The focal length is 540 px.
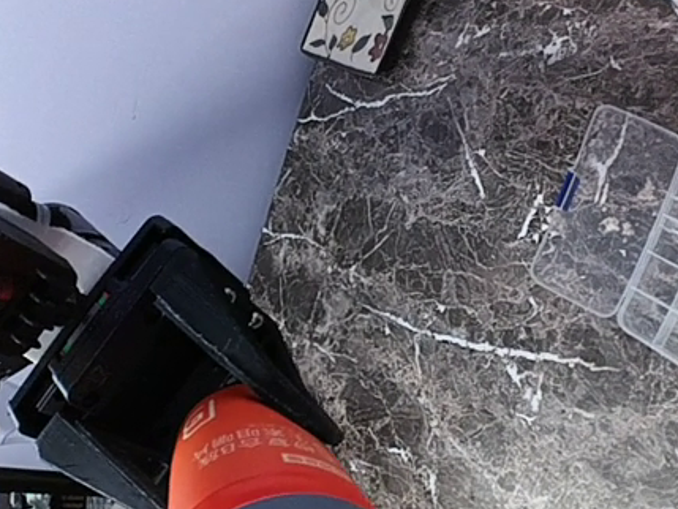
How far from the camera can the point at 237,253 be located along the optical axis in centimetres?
81.7

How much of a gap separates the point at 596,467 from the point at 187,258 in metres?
0.299

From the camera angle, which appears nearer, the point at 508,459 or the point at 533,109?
the point at 508,459

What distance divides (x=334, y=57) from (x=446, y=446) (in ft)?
1.546

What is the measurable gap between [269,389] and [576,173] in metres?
0.308

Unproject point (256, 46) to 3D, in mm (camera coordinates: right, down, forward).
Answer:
(-114, -299, 733)

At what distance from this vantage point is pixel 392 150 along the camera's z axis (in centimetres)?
55.8

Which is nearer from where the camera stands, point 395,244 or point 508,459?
point 508,459

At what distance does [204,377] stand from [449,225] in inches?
12.33

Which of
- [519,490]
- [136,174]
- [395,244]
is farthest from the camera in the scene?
[136,174]

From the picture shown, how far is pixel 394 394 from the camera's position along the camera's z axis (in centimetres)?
49.1

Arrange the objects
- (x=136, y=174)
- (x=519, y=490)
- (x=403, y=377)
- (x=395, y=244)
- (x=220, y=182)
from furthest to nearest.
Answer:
(x=220, y=182) > (x=136, y=174) > (x=395, y=244) > (x=403, y=377) > (x=519, y=490)

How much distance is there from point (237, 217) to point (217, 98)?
179 millimetres

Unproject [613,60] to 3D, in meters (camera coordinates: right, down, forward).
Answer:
(0.209, -0.146, 0.357)

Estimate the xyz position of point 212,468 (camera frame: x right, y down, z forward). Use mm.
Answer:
(-30, 51, 119)

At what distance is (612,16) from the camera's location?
1.182ft

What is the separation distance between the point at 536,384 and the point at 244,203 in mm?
538

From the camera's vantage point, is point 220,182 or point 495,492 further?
point 220,182

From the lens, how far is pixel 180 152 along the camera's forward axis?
721mm

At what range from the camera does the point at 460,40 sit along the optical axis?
49.7cm

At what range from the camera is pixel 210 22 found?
689mm

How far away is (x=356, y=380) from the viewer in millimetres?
539

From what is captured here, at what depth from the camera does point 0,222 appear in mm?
121
